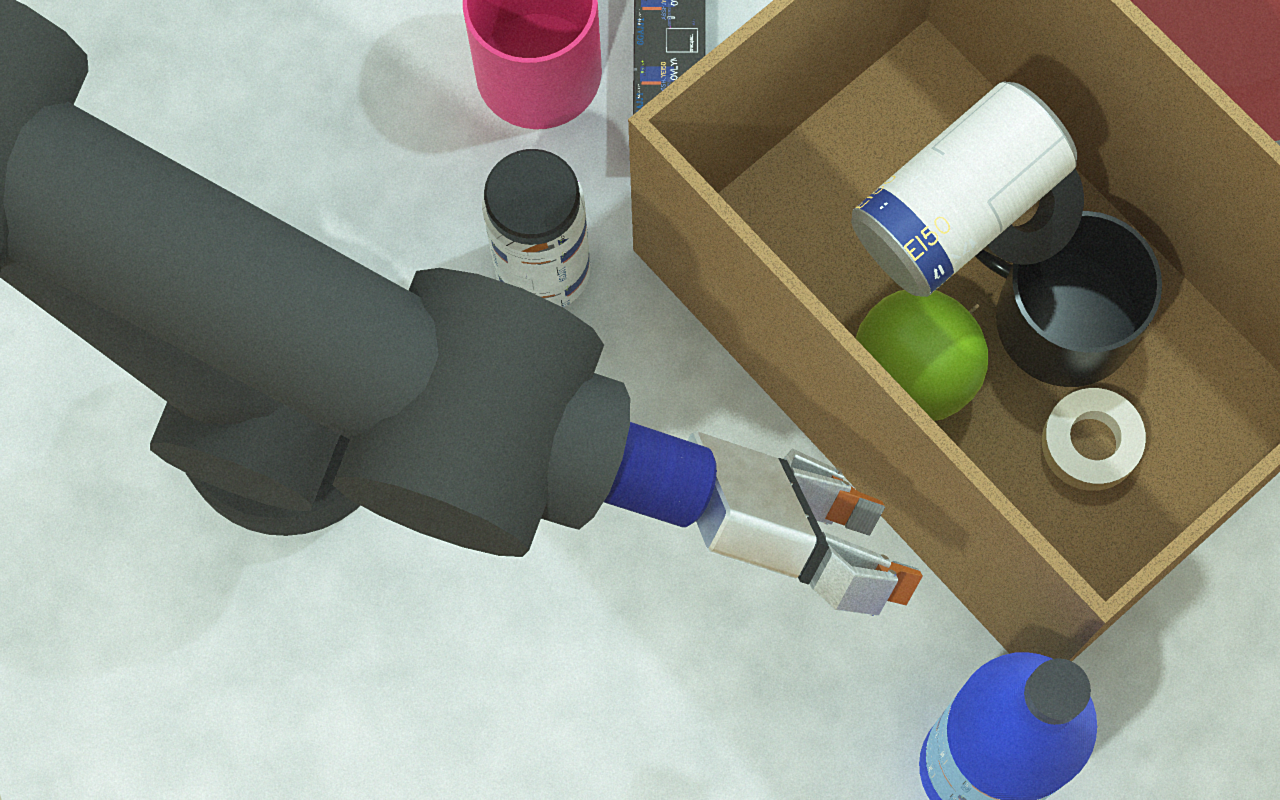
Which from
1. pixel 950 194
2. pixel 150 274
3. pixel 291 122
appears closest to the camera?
pixel 150 274

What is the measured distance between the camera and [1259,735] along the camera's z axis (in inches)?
57.51

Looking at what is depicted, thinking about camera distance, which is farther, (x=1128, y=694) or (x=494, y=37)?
(x=494, y=37)

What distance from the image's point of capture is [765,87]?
4.754 feet

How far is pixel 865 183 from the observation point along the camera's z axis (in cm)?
155.8

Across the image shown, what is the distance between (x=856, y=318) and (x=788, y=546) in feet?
1.164

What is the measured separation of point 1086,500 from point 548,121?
0.423 m

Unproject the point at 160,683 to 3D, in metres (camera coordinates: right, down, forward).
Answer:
(-0.295, 0.175, 1.476)

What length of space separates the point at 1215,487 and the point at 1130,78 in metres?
0.271

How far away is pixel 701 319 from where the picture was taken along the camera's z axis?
1529 millimetres

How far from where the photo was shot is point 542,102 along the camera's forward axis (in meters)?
1.531

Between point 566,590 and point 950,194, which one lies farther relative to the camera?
point 566,590

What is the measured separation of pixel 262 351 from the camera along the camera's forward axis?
113.3 centimetres

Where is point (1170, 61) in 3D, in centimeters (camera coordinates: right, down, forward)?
(29.8, -19.0, 134.8)

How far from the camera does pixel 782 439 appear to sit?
59.64 inches

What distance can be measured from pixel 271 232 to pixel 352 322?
0.057 metres

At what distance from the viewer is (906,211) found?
1351mm
